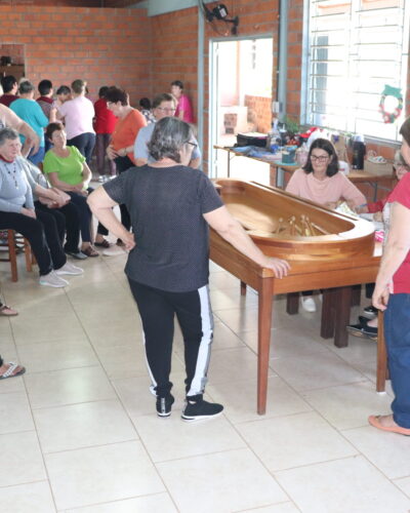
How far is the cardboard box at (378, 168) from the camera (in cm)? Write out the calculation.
Edge pixels: (364, 167), (392, 168)
Real size ≈ 21.8 cm
Apparent size = √((392 - 364)² + (168 - 167)²) = 28 px
Focal length ≈ 670 px
Distance from the camera = focal length × real size / apparent size = 670 × 21.8 / 28 = 521.6 cm
